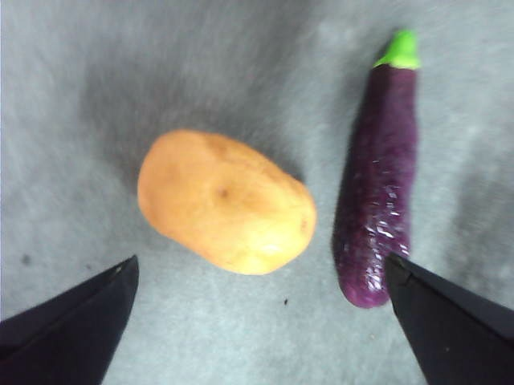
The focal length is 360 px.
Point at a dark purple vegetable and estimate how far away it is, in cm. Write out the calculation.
Pixel: (372, 226)
Opposite edges: (366, 307), (384, 55)
Size in the image = sqrt((384 - 366)**2 + (307 - 55)**2) = 253 px
Real size ~ 15.1 cm
Depth = focal length * real size / size in the image = 360 * 15.1 / 253 = 21.5 cm
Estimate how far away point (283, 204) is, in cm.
16.5
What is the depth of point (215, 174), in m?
0.152
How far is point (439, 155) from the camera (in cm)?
25.8
